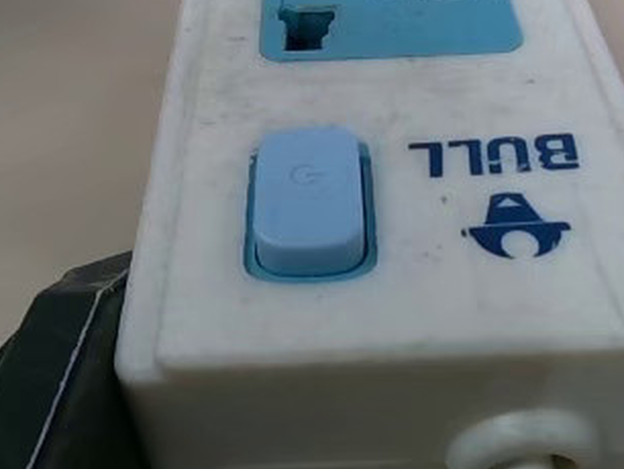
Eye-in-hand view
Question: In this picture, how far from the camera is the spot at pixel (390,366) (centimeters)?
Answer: Roughly 7 centimeters from the viewpoint.

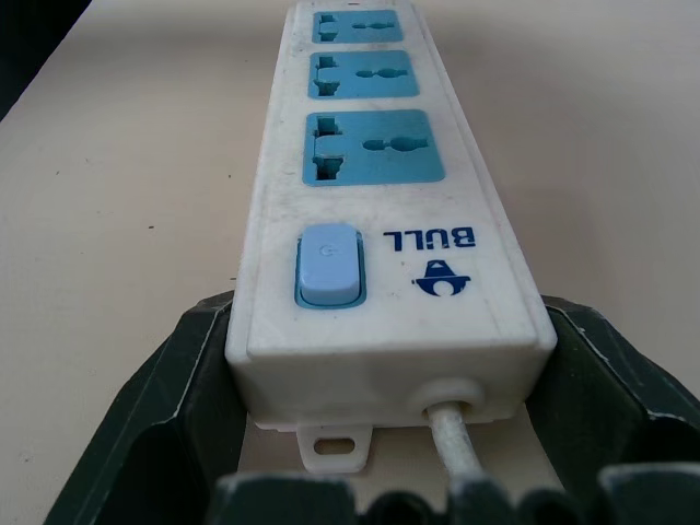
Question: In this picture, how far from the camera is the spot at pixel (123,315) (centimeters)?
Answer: Roughly 12 centimeters from the viewpoint.

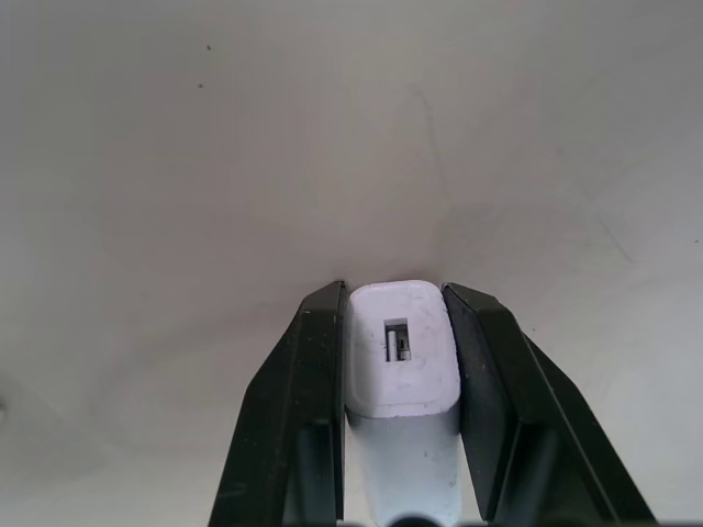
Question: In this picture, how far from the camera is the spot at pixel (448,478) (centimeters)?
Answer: Roughly 9 centimeters from the viewpoint.

